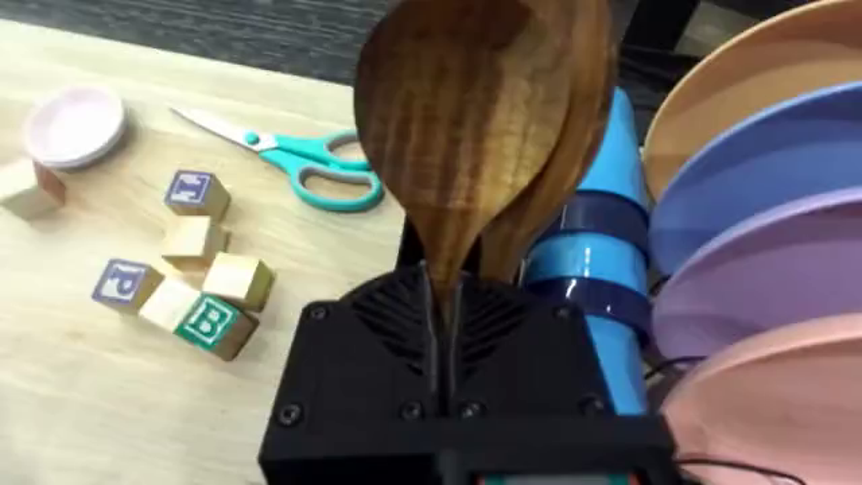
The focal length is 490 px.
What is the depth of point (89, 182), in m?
0.398
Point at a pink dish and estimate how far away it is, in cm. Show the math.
Location: (76, 123)
Opposite edges: (24, 127), (123, 127)
Apparent span = 123 - 24 = 99 px
True span: about 8.3 cm
Depth = focal length * true span / apparent span = 490 * 8.3 / 99 = 41.1 cm
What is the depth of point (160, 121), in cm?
42.7
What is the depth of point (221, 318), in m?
0.314
